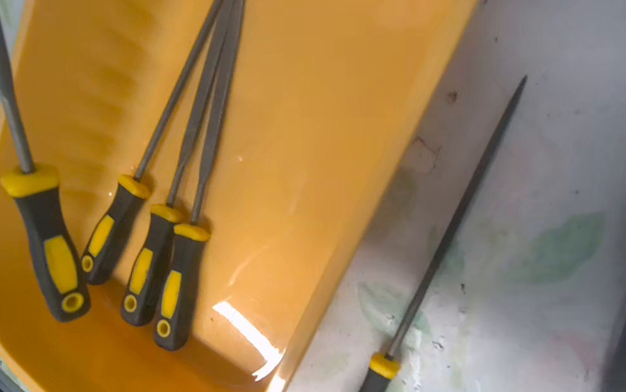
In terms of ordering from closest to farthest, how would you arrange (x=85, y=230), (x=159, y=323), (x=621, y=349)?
(x=621, y=349) < (x=159, y=323) < (x=85, y=230)

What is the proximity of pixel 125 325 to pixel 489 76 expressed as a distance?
203 mm

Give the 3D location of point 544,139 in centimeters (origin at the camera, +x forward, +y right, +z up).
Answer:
(18.0, 8.7, 1.8)

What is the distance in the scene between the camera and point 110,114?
21.8cm

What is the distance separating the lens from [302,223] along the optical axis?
0.203 m

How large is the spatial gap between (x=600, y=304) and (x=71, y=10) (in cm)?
24.1

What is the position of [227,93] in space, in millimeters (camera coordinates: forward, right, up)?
(214, -43, 45)

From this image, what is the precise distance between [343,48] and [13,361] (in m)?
0.195

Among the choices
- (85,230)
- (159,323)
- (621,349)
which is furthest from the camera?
(85,230)

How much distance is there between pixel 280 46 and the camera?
8.31 inches

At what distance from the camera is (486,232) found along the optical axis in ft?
0.601

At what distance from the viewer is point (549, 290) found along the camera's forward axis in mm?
175

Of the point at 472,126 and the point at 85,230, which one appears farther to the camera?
the point at 85,230

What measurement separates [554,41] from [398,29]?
0.058 metres

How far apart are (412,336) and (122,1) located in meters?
0.194

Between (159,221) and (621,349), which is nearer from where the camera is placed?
(621,349)

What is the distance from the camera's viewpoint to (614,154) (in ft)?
0.572

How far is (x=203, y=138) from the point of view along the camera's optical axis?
8.59 inches

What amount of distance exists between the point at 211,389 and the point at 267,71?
148mm

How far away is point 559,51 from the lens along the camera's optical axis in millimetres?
182

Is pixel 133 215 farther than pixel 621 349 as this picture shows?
Yes

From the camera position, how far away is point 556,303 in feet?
0.573

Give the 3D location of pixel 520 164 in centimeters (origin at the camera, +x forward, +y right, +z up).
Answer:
(18.2, 8.0, 1.0)
